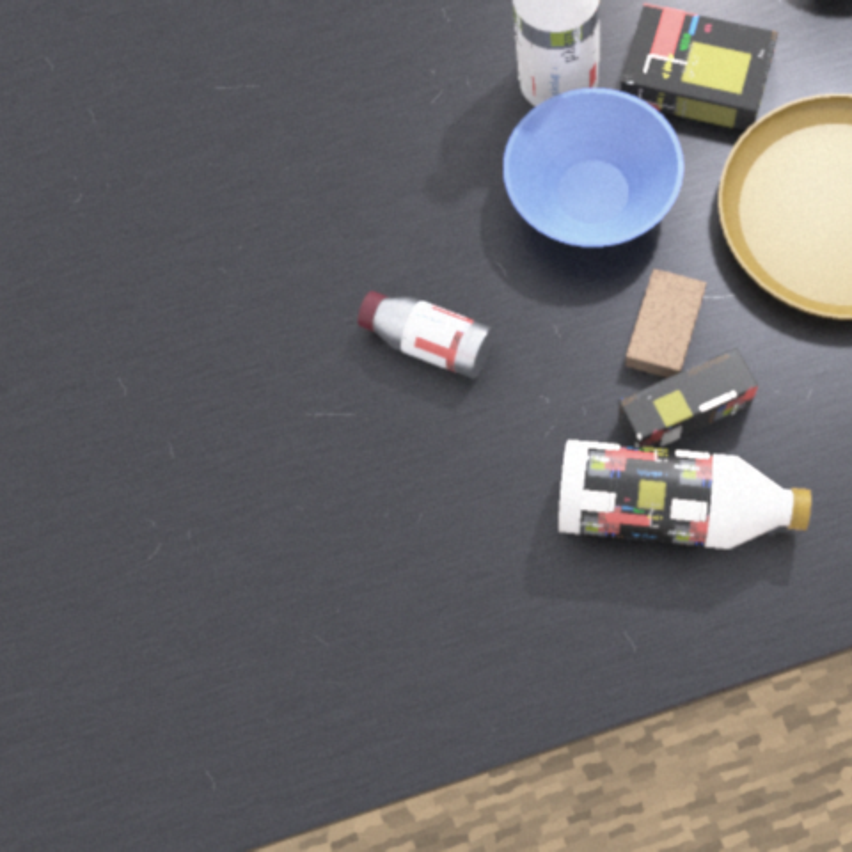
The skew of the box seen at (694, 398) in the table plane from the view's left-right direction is 23°.
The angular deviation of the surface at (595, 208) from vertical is 90°.
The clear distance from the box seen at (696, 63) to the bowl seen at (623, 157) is 2.6cm.
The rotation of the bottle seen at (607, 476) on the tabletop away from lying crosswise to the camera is 8°.
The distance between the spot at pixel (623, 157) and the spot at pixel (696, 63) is 10.1cm.
